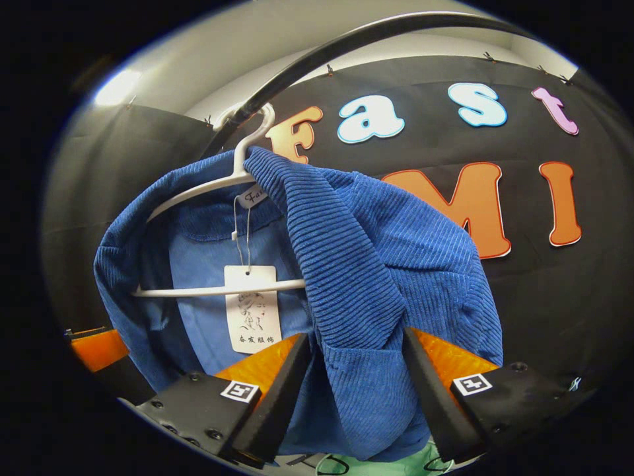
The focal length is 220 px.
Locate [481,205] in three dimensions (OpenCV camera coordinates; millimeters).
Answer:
(448, -109, 452)

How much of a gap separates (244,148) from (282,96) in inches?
38.27

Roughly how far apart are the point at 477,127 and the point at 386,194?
644mm

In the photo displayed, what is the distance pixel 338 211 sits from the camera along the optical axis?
0.133 m

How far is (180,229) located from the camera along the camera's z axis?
0.578ft

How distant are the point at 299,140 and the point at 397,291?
0.784 m

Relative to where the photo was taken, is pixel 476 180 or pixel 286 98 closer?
pixel 476 180

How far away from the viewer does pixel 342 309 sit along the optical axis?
11.5 cm

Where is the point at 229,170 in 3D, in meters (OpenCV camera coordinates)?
(-0.075, -0.063, 0.158)

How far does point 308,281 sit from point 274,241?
7.0 cm

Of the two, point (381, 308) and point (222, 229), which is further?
point (222, 229)

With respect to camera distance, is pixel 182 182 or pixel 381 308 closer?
pixel 381 308

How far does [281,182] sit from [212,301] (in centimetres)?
12.6

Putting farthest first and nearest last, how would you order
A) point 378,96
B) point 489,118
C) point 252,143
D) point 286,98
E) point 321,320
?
1. point 286,98
2. point 378,96
3. point 489,118
4. point 252,143
5. point 321,320

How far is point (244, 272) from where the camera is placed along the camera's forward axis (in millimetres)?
167

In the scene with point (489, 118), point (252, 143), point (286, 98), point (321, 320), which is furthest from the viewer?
point (286, 98)

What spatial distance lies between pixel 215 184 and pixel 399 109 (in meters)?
0.712

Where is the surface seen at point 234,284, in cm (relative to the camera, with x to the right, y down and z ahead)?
(-7.0, 4.3, 16.3)

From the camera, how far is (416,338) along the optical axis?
103mm

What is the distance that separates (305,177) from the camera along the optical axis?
134 mm

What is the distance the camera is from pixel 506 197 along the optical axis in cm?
41.1

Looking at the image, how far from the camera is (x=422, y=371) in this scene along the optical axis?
70mm

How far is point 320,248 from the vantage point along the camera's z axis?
4.69 inches
